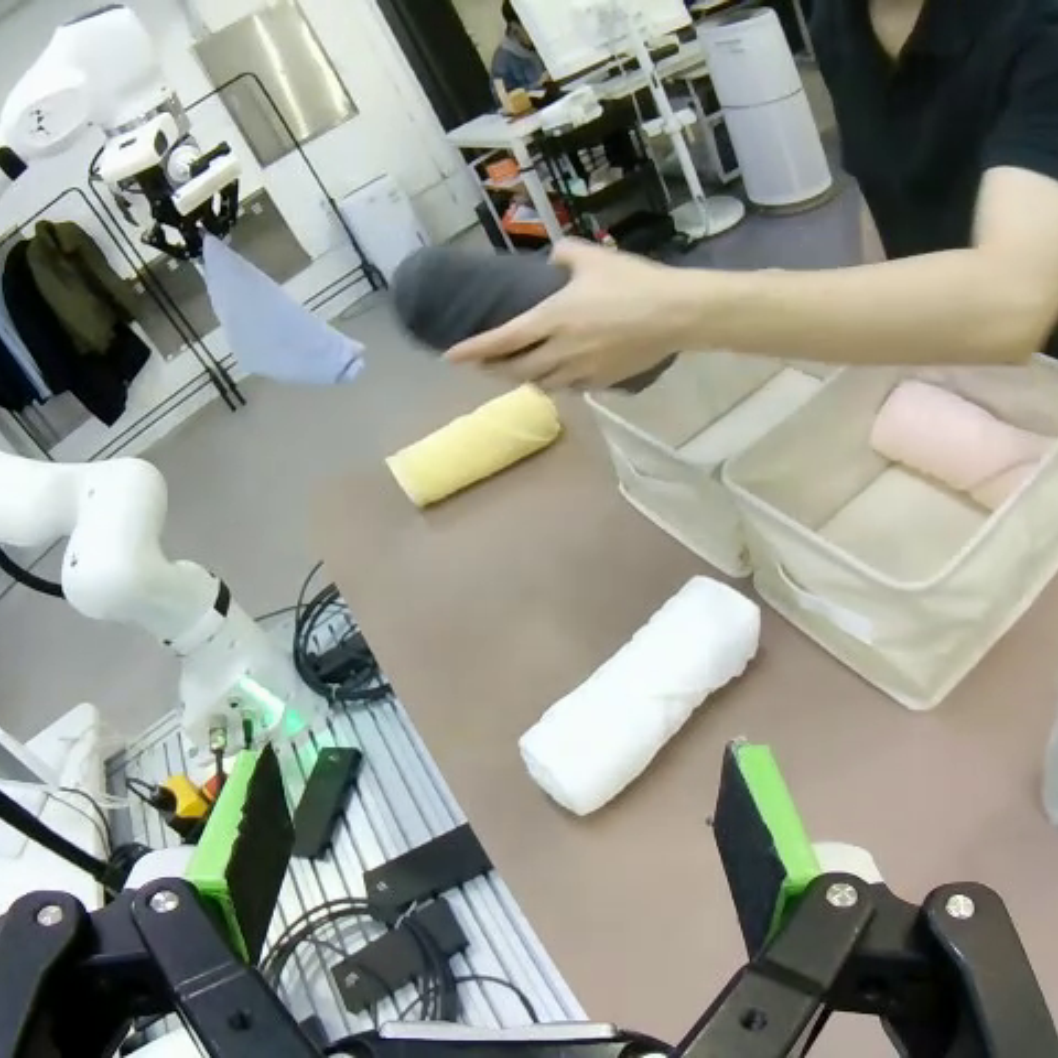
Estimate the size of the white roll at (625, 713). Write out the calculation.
Actual span ≈ 22.2 cm
Endpoints: (543, 789), (750, 600)
Span in the image = √((750 − 543)² + (789 − 600)²) = 280 px
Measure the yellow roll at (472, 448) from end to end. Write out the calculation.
Actual span ≈ 21.1 cm
Endpoints: (403, 485), (555, 405)
Span in the image = √((555 − 403)² + (485 − 405)²) = 172 px
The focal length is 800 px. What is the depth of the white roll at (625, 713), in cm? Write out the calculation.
Distance = focal length × actual span / span in the image = 800 × 22.2 / 280 = 63.4 cm
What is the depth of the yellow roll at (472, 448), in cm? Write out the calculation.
Distance = focal length × actual span / span in the image = 800 × 21.1 / 172 = 98.1 cm
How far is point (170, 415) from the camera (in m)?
4.052
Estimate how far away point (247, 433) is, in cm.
364.0
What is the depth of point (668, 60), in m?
2.963
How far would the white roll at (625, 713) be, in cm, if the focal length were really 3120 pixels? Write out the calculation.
Distance = focal length × actual span / span in the image = 3120 × 22.2 / 280 = 247.4 cm
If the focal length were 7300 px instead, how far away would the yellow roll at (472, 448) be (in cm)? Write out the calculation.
Distance = focal length × actual span / span in the image = 7300 × 21.1 / 172 = 895.5 cm
